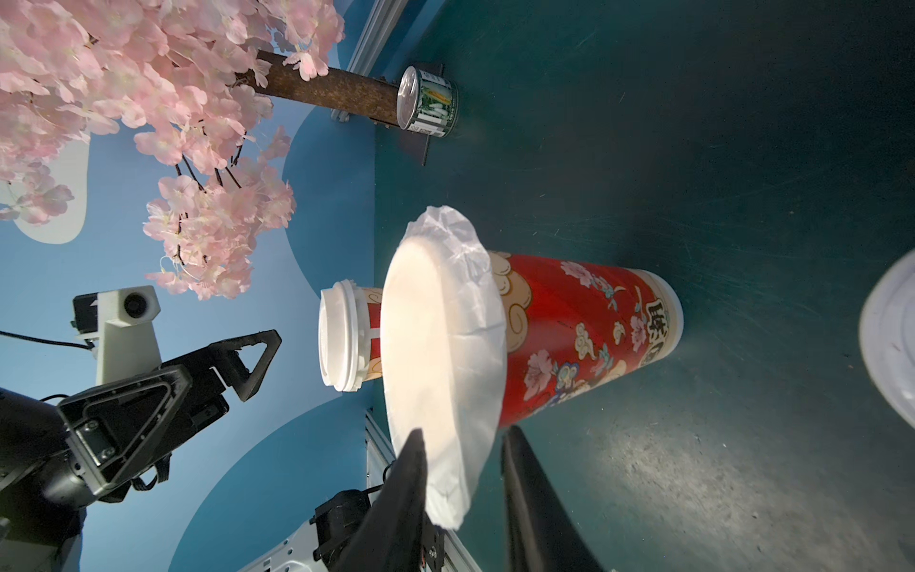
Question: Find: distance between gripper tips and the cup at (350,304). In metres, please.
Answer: Approximately 0.192 metres.

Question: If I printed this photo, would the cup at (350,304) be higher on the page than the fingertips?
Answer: Yes.

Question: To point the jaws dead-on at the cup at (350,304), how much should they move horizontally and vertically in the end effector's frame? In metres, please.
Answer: It's 0.089 metres left and 0.054 metres down.

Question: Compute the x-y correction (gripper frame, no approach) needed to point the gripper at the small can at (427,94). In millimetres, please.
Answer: It's 43 millimetres left and 92 millimetres up.

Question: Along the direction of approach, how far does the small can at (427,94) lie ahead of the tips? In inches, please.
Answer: 16.0 inches along the approach axis.

